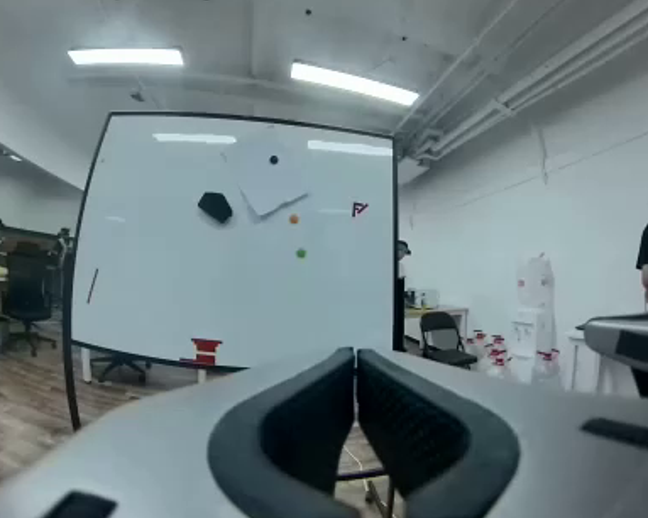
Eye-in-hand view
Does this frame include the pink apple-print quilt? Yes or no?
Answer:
no
